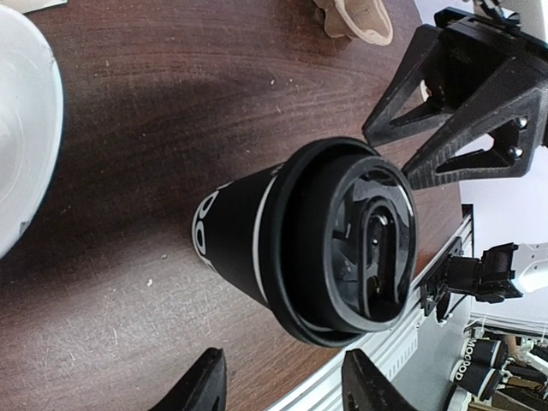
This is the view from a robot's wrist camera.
The z-distance from the camera to point column 434, row 155 is 114 millimetres.
Between point column 257, row 341 and point column 128, row 343, the one lying at greater depth is point column 257, row 341.
The nearer to the camera, of point column 344, row 140 and point column 264, row 74, is point column 344, row 140.
